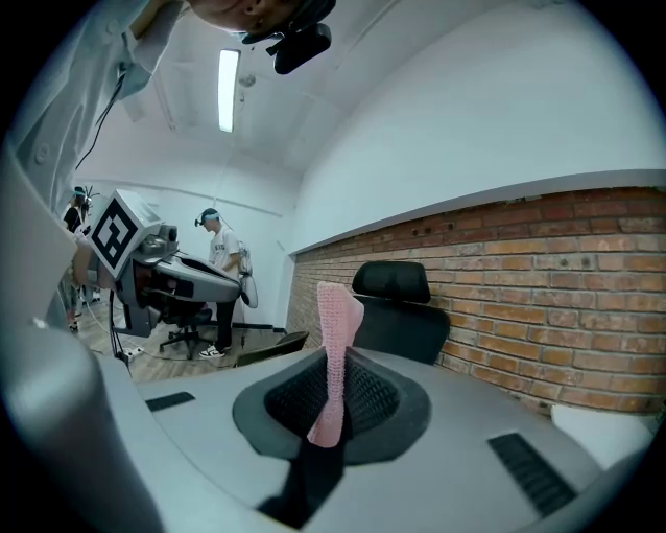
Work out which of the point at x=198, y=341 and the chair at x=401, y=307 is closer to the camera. Going with the chair at x=401, y=307.
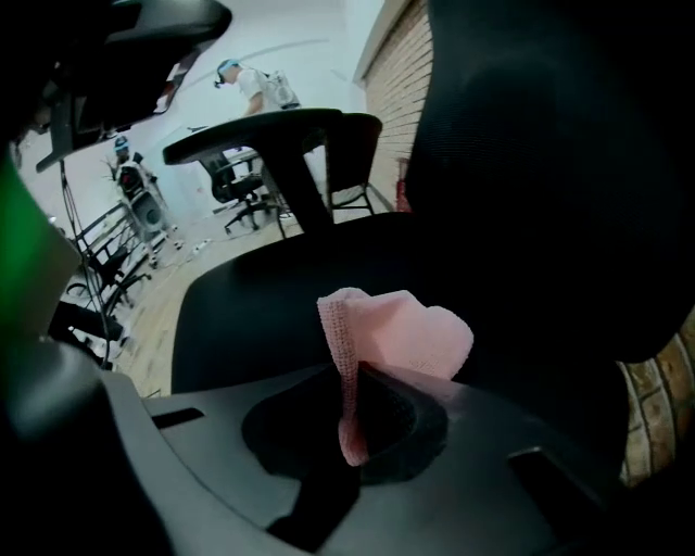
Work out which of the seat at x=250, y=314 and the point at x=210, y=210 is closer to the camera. Going with the seat at x=250, y=314.
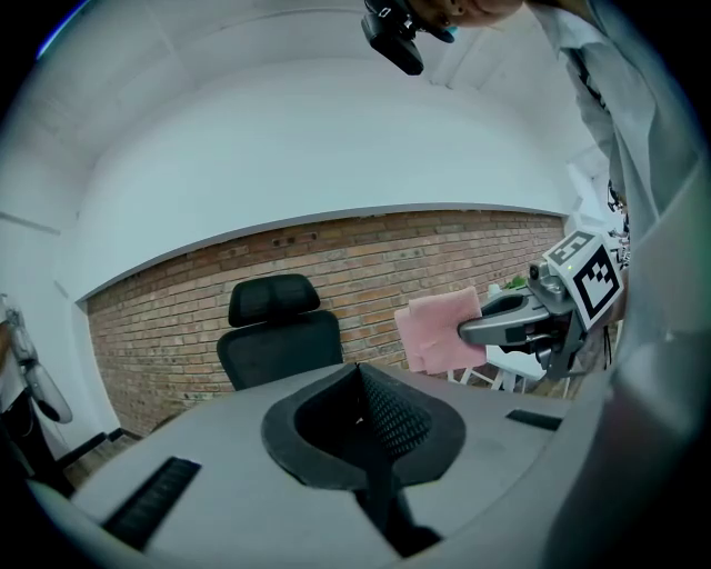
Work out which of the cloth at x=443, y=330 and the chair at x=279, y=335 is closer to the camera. Going with the cloth.
